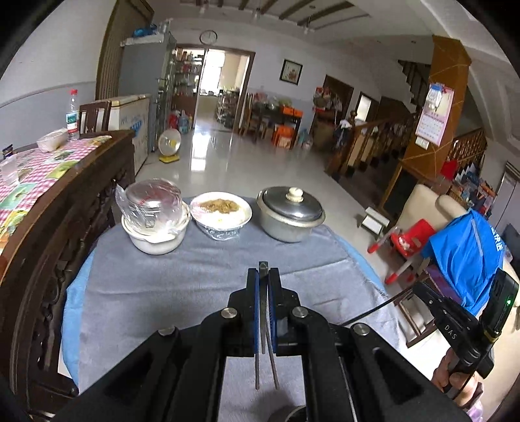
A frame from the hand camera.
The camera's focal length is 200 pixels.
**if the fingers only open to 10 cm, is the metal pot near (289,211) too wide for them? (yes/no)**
Yes.

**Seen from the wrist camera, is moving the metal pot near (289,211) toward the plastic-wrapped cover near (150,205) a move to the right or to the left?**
Left.

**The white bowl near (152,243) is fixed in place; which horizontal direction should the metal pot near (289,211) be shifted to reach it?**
Left.

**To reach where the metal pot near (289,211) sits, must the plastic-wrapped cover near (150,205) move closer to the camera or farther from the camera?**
Farther.

